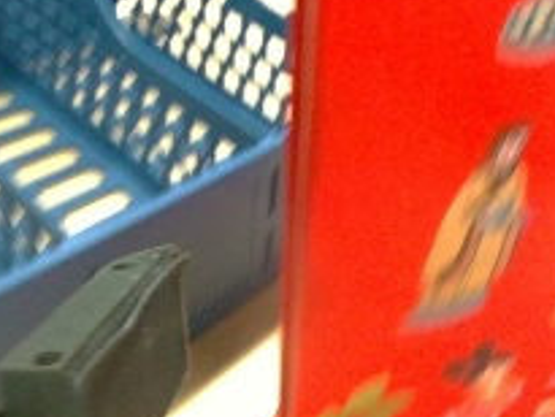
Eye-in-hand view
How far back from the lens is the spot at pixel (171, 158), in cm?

30 centimetres

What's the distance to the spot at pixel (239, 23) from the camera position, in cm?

35 centimetres

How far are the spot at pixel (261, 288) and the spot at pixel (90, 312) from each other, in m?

0.21 metres

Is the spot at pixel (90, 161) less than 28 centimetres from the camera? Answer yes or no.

No

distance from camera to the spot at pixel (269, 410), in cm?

24 centimetres

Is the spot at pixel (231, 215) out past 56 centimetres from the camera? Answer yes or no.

No

